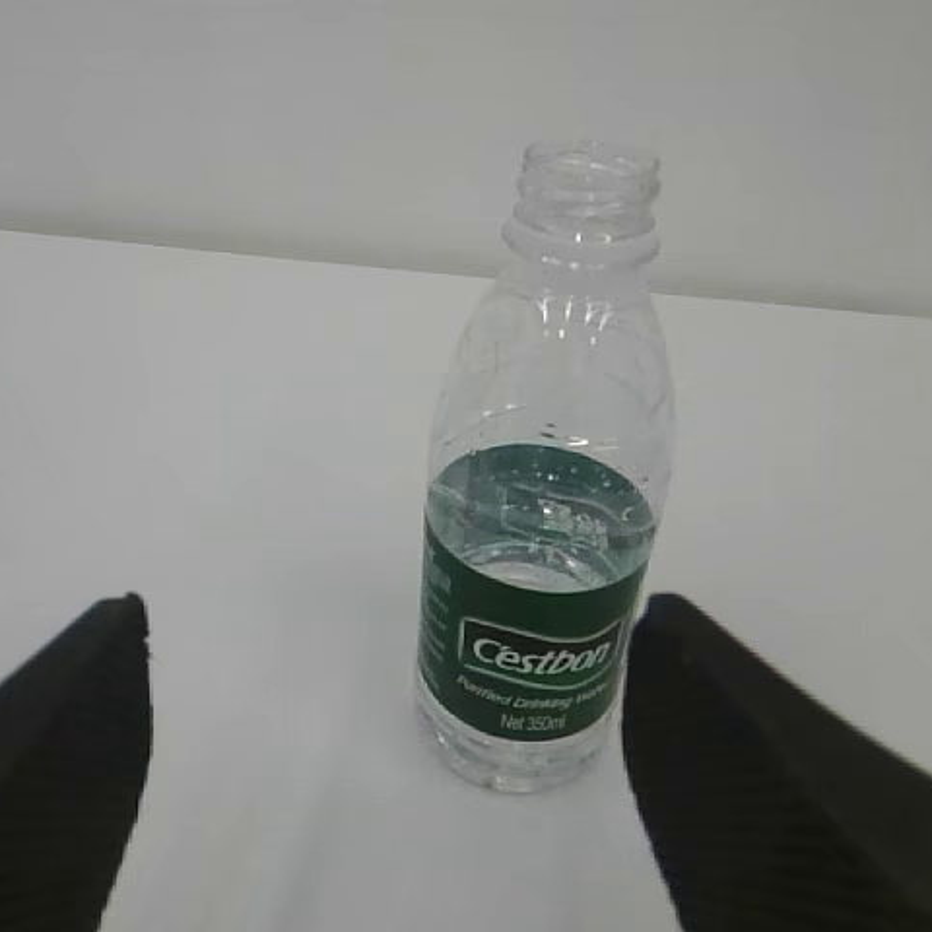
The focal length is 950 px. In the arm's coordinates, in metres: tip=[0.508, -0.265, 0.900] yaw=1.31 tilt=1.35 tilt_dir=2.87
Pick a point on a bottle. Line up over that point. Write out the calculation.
Bottle: at (546, 484)
Where the gripper would land: below the image
Offset right in the image ~ 0.040 m
Offset up in the image ~ 0.078 m
Image right, in the arm's axes = (cos(yaw), sin(yaw)) = (cos(1.31), sin(1.31)) = (0.258, 0.966)
Image up, in the arm's axes = (-sin(yaw), cos(yaw)) = (-0.966, 0.258)
Move = offset right * image right + offset up * image up = 0.040 * (0.258, 0.966) + 0.078 * (-0.966, 0.258) = (-0.065, 0.059) m
Goal = tip + move = (0.508, -0.265) + (-0.065, 0.059) = (0.443, -0.206) m
Length of the move = sqrt((-0.065)**2 + 0.059**2) = 0.088 m
Already lined up (within 0.02 m)? 0.088 >= 0.02, so no
